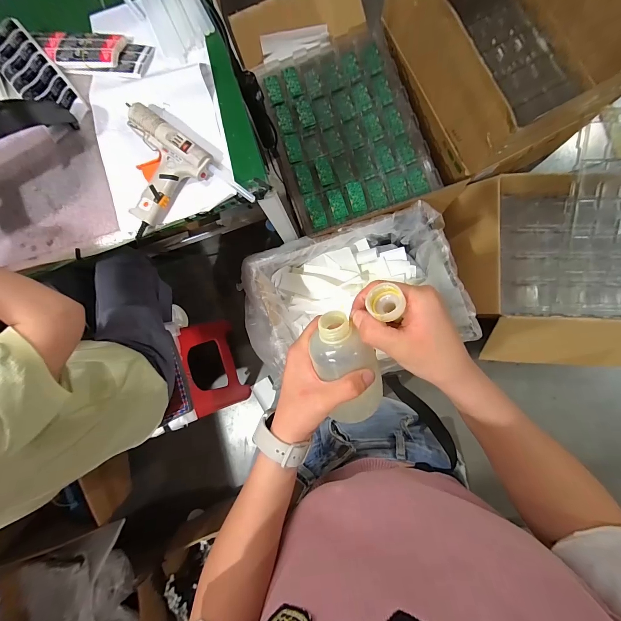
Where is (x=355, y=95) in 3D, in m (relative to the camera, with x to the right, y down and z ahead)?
(0.150, -0.724, 1.023)

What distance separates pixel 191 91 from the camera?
1.831 feet

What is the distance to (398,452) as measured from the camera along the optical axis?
36.6cm

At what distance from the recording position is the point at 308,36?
1042 millimetres

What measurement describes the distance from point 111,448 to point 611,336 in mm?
1569

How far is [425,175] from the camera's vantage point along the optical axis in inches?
39.79

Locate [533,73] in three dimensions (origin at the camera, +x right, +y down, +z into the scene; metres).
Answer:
(0.788, -0.838, 1.076)

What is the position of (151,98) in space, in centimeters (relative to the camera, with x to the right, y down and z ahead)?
(-28.8, -38.4, 55.0)

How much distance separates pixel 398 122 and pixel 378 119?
0.217 feet

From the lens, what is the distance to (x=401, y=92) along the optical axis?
1.001 m

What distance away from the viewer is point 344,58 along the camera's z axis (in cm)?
103.2

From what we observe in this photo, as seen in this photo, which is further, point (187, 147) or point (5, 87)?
point (5, 87)

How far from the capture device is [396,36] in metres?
1.057

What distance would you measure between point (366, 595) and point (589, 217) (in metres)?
1.368

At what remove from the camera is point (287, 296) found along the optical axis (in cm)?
105.2

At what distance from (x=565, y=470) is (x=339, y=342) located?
23.0cm

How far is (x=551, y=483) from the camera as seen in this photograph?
253 mm

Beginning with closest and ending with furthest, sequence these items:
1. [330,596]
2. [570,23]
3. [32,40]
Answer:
[330,596]
[32,40]
[570,23]

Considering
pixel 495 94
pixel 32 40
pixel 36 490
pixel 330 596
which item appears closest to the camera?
pixel 330 596

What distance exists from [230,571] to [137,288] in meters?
0.700

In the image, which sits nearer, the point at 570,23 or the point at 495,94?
the point at 495,94

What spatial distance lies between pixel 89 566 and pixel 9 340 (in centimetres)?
97.0
